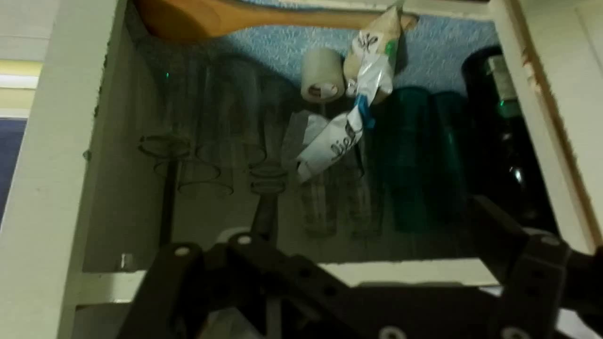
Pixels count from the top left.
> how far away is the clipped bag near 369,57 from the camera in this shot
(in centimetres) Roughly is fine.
It's about 40 cm away.
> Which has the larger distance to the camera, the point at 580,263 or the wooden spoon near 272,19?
The wooden spoon near 272,19, I'd say.
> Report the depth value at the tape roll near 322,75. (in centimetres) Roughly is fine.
44 cm.
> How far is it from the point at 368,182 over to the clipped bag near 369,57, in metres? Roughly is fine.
About 0.24 m apart.
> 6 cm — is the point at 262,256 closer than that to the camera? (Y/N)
N
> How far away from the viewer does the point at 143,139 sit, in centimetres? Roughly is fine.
Maybe 40 cm.
